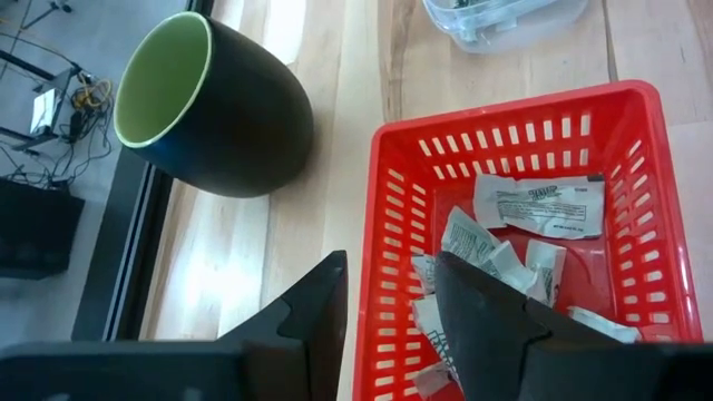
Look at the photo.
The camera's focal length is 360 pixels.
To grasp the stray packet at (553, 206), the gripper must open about 3 centimeters.
